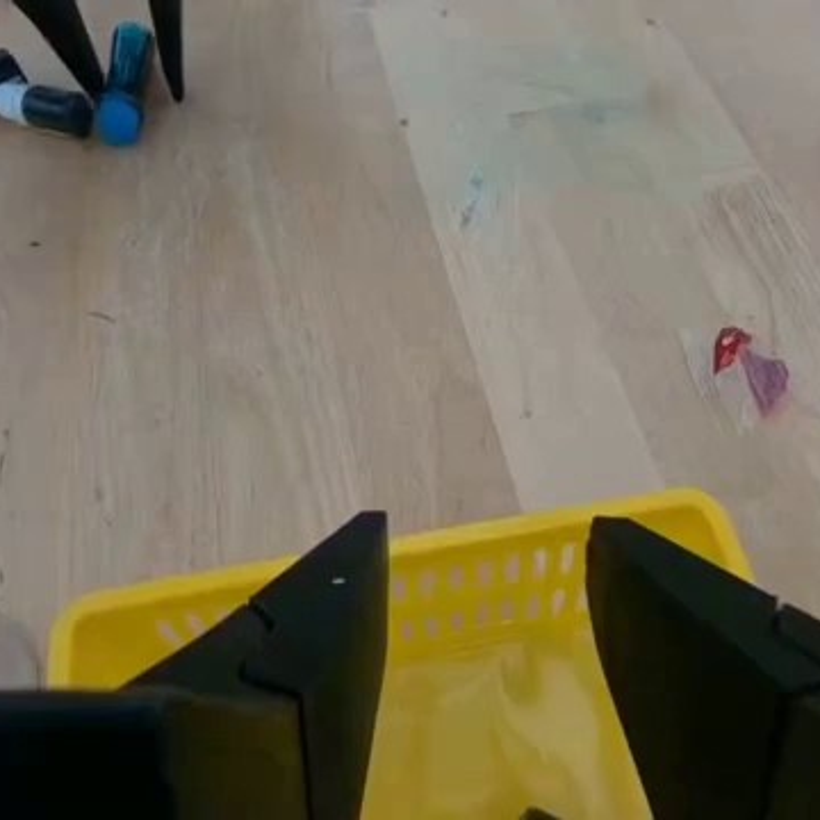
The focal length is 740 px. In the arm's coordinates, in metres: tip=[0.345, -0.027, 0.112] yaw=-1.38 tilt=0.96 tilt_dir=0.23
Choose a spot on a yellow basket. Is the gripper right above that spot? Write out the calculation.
Yellow basket: pixel (433, 604)
Going straight down, the gripper lands at: (477, 711)
Offset right in the picture ≈ -0.010 m
Offset up in the picture ≈ 0.020 m
Picture right, in the arm's axes = (cos(yaw), sin(yaw)) = (cos(-1.38), sin(-1.38)) = (0.190, -0.982)
Picture up, in the arm's axes = (-sin(yaw), cos(yaw)) = (0.982, 0.190)
Move = offset right · picture right + offset up · picture up = -0.010 · (0.190, -0.982) + 0.020 · (0.982, 0.190) = (0.018, 0.014) m
Goal = tip + move = (0.345, -0.027) + (0.018, 0.014) = (0.363, -0.013) m
Distance to move = √(0.018² + 0.014²) = 0.023 m
Lined up (within 0.02 m)? 0.023 ≥ 0.02, so no
